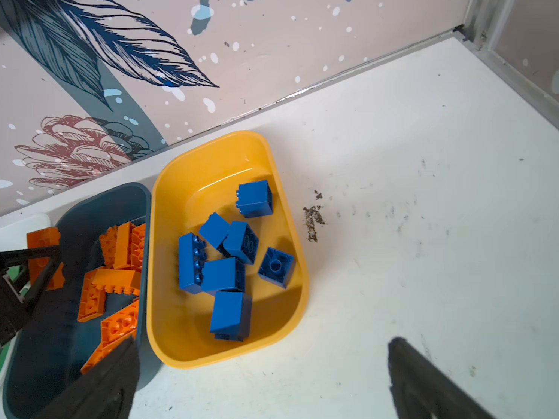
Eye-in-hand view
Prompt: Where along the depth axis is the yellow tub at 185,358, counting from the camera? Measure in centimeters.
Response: 22.5 cm.

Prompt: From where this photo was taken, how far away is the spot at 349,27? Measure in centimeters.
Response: 40.3 cm.

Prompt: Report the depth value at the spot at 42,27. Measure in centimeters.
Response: 31.9 cm.

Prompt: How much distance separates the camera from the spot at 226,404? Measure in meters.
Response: 0.249 m.

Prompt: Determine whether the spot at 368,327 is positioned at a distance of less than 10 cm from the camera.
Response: No.

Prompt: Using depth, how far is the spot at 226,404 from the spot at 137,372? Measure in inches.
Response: 8.0 in.

